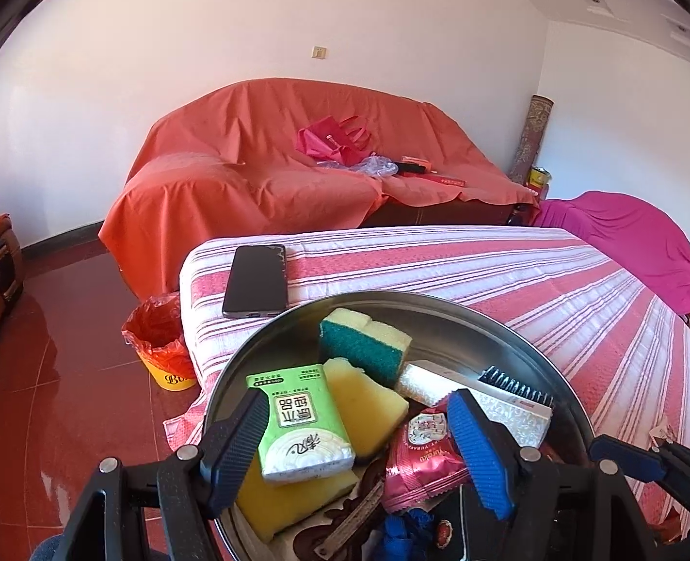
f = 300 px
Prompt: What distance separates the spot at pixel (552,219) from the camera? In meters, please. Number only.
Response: 1.68

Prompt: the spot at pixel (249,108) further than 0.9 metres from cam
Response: Yes

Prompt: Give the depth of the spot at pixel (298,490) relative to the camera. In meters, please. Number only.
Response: 0.13

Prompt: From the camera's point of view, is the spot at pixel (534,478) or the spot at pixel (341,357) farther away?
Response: spot at pixel (341,357)

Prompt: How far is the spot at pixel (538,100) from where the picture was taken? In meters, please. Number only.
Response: 2.36

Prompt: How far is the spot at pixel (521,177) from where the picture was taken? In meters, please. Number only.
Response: 2.76

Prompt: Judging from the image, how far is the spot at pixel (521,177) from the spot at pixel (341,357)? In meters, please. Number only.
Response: 3.42

